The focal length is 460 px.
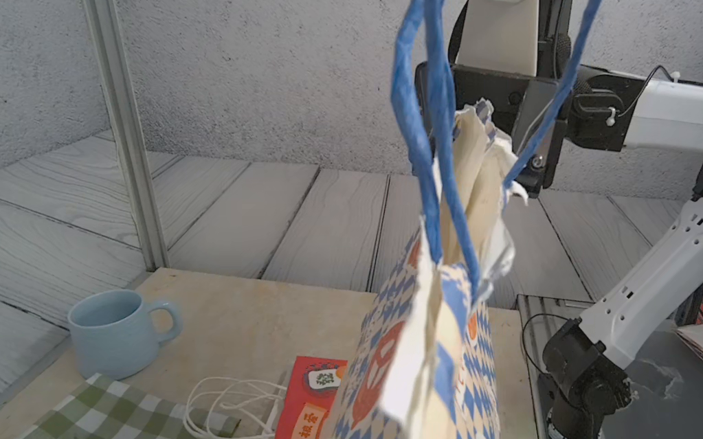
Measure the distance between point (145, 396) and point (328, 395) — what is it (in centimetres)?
22.8

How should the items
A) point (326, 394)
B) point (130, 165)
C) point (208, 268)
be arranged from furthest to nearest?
point (208, 268), point (130, 165), point (326, 394)

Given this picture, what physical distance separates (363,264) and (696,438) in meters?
0.572

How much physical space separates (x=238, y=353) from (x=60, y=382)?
22.3 centimetres

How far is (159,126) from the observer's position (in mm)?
875

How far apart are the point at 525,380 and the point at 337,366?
27.9 centimetres

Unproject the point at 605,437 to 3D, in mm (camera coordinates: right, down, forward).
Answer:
(337, 271, 560)

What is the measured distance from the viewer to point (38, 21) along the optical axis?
718 millimetres

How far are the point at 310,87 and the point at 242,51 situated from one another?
11.8 centimetres

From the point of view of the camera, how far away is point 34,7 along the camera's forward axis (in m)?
0.710

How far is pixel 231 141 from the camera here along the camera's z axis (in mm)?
856

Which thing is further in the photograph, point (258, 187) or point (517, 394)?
point (258, 187)

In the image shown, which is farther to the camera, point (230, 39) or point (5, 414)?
point (230, 39)

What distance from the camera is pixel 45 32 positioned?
2.386 feet

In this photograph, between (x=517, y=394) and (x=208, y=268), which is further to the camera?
(x=208, y=268)

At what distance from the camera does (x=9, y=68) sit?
2.255ft

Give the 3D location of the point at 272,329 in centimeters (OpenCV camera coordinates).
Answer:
(-12.0, 16.8, 75.3)

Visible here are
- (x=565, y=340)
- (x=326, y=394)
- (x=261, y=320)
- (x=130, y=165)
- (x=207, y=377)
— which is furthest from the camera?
(x=130, y=165)

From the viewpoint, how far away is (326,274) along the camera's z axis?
889mm

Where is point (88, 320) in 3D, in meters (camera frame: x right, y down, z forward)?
(-0.351, 0.132, 0.676)

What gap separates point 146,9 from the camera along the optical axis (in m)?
0.795

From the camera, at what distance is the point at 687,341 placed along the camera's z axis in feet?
2.264

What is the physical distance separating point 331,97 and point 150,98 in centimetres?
31.9
